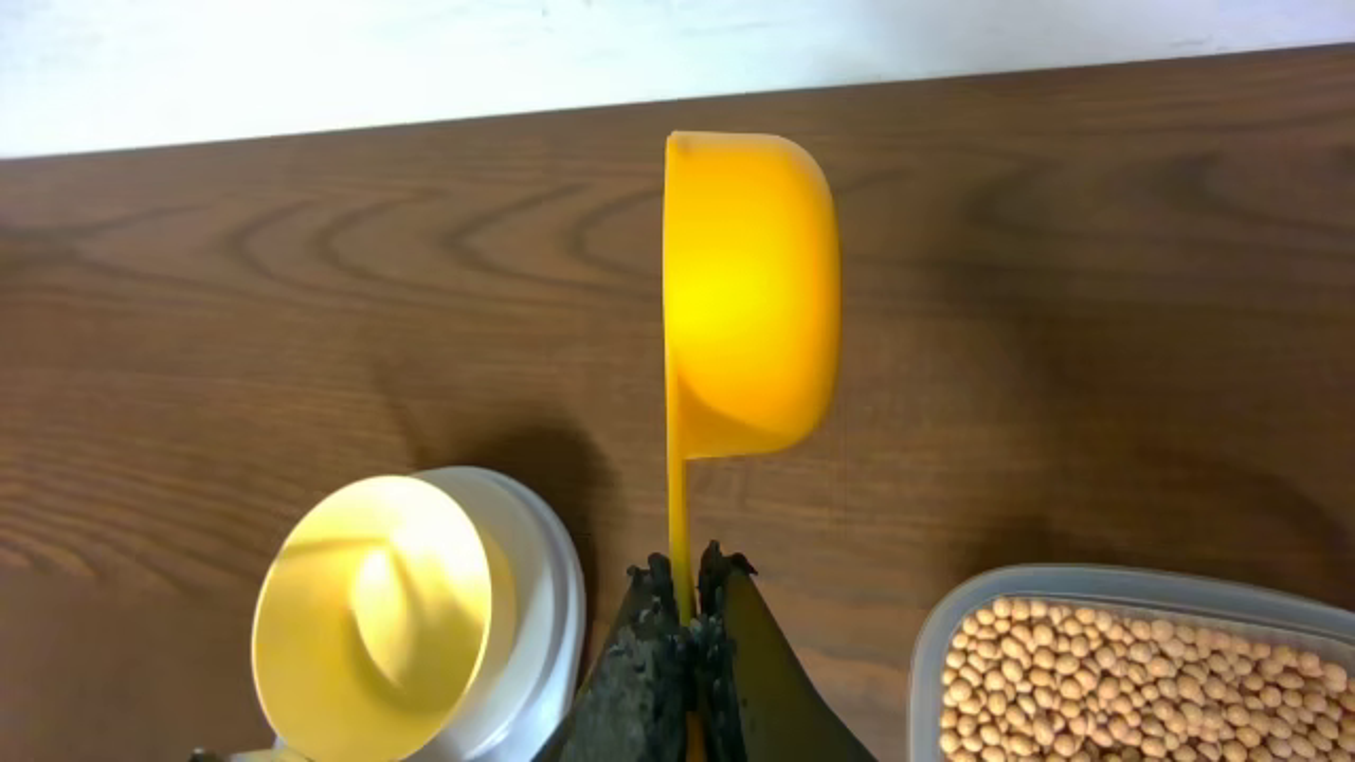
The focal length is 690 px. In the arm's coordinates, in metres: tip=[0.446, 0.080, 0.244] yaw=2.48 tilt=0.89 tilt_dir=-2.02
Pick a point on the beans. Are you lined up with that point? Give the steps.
Beans: at (1146, 678)
Going straight down, the gripper lands at: (805, 676)
Error right in the image ≈ 0.121 m
Error up in the image ≈ -0.003 m
Image right, in the arm's axes = (cos(yaw), sin(yaw)) = (cos(2.48), sin(2.48)) = (-0.789, 0.614)
Image up, in the arm's axes = (-sin(yaw), cos(yaw)) = (-0.614, -0.789)
Move = error right · image right + error up · image up = 0.121 · (-0.789, 0.614) + (-0.003) · (-0.614, -0.789) = (-0.094, 0.077) m
Goal = tip + move = (0.446, 0.080) + (-0.094, 0.077) = (0.352, 0.157) m
Length of the move = √((-0.094)² + 0.077²) = 0.122 m
Lined up (within 0.02 m)? 0.122 ≥ 0.02, so no
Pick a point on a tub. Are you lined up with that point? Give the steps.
Tub: at (930, 633)
Going straight down, the gripper lands at: (805, 676)
Error right in the image ≈ 0.051 m
Error up in the image ≈ 0.012 m
Image right, in the arm's axes = (cos(yaw), sin(yaw)) = (cos(2.48), sin(2.48)) = (-0.789, 0.614)
Image up, in the arm's axes = (-sin(yaw), cos(yaw)) = (-0.614, -0.789)
Move = error right · image right + error up · image up = 0.051 · (-0.789, 0.614) + 0.012 · (-0.614, -0.789) = (-0.048, 0.022) m
Goal = tip + move = (0.446, 0.080) + (-0.048, 0.022) = (0.398, 0.102) m
Length of the move = √((-0.048)² + 0.022²) = 0.053 m
Lined up (within 0.02 m)? 0.053 ≥ 0.02, so no
